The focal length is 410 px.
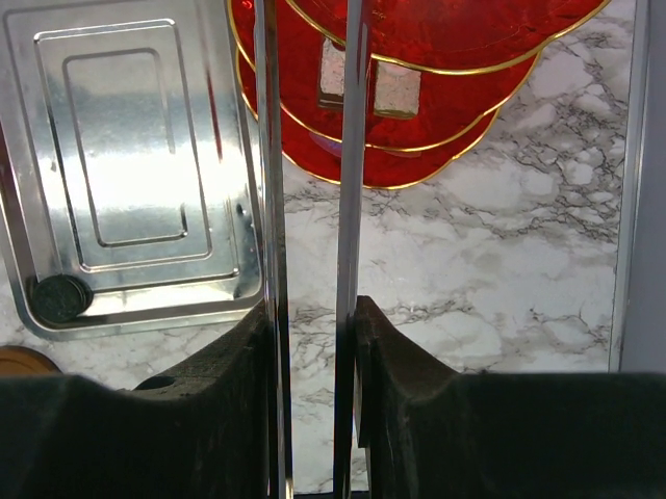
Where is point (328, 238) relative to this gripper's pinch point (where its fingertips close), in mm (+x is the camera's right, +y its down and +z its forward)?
(0, -31, 257)

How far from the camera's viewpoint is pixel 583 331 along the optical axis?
430 mm

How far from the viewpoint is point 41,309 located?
390 mm

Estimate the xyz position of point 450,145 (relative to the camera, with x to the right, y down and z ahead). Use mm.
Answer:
(104, -96, 369)

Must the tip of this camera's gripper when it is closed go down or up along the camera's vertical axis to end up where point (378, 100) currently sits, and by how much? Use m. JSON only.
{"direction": "up", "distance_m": 0.108}

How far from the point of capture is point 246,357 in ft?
0.29

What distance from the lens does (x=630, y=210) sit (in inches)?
16.30

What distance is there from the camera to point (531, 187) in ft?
1.33

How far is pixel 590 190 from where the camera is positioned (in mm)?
408

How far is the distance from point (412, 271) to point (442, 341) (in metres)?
0.08

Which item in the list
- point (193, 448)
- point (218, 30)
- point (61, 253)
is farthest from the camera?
point (61, 253)

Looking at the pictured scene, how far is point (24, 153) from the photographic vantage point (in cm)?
38.0

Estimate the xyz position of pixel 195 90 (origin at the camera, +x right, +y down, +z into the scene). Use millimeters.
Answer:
(-130, -150, 380)

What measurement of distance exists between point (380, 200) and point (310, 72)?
169 mm

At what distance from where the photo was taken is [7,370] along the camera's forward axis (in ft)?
1.32

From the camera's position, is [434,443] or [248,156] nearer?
[434,443]

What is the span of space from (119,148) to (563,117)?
0.43 m

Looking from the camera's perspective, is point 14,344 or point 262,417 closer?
point 262,417

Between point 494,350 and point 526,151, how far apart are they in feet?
0.68

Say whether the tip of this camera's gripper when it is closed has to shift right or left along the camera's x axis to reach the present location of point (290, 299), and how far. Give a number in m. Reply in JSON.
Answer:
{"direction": "left", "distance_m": 0.038}

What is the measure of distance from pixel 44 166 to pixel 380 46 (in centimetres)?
37.5

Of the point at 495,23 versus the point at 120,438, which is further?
the point at 495,23

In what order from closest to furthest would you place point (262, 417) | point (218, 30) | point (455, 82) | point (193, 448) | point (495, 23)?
point (193, 448), point (262, 417), point (495, 23), point (455, 82), point (218, 30)

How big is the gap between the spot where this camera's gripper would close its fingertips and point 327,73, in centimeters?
15.0

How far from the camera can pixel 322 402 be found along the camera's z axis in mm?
431

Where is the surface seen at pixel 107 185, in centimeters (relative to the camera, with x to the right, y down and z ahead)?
(-21.8, -6.3, 38.9)

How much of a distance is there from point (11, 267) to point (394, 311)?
380mm
